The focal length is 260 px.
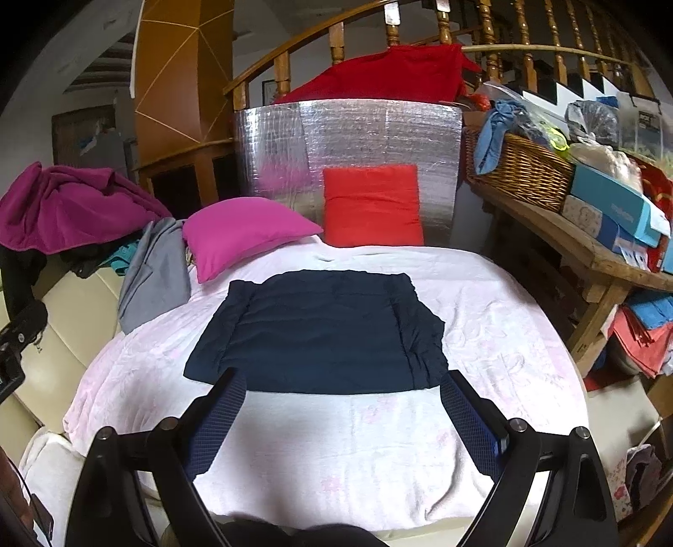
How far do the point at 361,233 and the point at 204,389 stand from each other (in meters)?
0.75

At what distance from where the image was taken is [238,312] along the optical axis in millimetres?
527

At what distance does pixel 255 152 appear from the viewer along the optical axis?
991 millimetres

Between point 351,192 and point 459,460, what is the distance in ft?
3.20

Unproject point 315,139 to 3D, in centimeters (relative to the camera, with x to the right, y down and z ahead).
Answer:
(-10.9, -67.4, 95.9)

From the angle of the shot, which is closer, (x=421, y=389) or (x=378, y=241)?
(x=421, y=389)

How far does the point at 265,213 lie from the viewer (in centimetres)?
74.1

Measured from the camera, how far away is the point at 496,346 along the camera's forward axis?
0.49 m

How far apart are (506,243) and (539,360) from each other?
2.783ft

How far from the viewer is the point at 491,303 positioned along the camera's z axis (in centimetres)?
61.7

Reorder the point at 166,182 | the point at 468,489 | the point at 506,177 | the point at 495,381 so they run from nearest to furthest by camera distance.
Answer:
the point at 468,489 < the point at 495,381 < the point at 506,177 < the point at 166,182

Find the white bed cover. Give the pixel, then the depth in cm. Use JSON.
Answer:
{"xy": [337, 455], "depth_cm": 34.1}

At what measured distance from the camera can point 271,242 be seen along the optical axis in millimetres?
726

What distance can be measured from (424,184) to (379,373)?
0.93m

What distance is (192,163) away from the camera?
32.56 inches

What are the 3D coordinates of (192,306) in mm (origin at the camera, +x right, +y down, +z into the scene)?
(-434, 30, 668)

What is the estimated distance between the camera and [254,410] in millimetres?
402

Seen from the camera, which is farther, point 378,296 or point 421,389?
point 378,296
